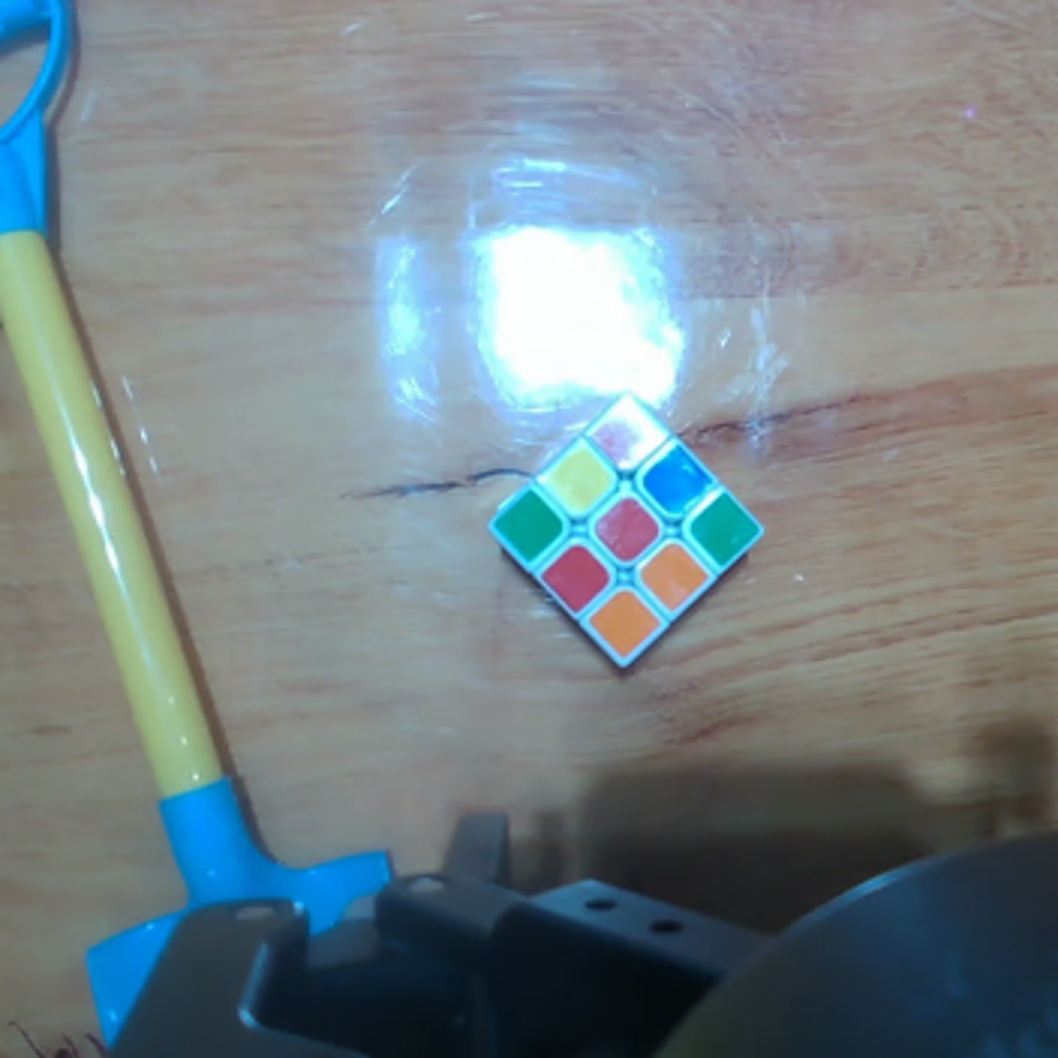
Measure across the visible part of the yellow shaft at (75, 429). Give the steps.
Real span ~ 17.3 cm
Opposite edges: (10, 231), (193, 785)
Span in pixels = sqrt((193 - 10)**2 + (785 - 231)**2) = 583 px
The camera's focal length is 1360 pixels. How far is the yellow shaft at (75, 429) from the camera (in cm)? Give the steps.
Depth = focal length * real span / span in pixels = 1360 * 17.3 / 583 = 40.4 cm
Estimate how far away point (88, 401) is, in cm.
41.1
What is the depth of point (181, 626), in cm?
42.9
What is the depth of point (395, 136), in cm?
42.7
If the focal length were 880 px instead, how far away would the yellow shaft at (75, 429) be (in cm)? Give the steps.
Depth = focal length * real span / span in pixels = 880 * 17.3 / 583 = 26.1 cm
